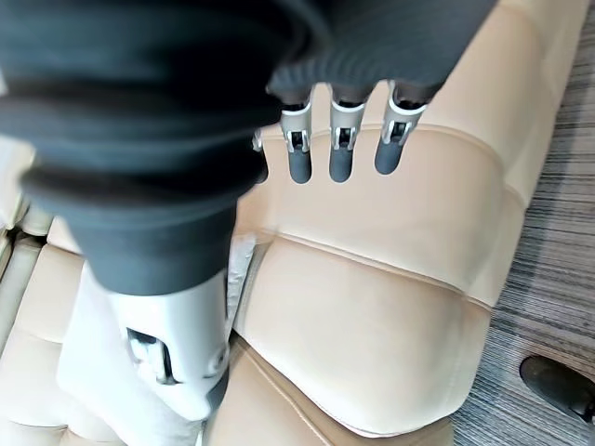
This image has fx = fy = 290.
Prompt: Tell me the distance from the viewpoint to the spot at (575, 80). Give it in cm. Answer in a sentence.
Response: Measured from the camera, the spot at (575, 80) is 58.0 cm away.

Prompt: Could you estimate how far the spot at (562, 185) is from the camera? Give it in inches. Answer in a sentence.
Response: The spot at (562, 185) sits 21.9 in from the camera.

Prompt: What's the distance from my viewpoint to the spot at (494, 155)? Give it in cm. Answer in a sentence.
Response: The camera sees the spot at (494, 155) at a depth of 39.3 cm.

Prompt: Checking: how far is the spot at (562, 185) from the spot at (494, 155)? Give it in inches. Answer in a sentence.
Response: A string stretched from the spot at (562, 185) to the spot at (494, 155) would measure 11.8 in.

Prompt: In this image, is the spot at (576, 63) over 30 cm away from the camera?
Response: Yep.

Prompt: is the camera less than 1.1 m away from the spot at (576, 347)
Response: Yep.

